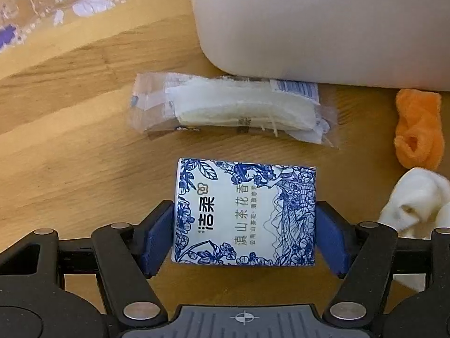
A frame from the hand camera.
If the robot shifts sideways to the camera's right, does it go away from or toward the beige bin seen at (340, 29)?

toward

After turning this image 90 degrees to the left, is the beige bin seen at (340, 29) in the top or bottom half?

top

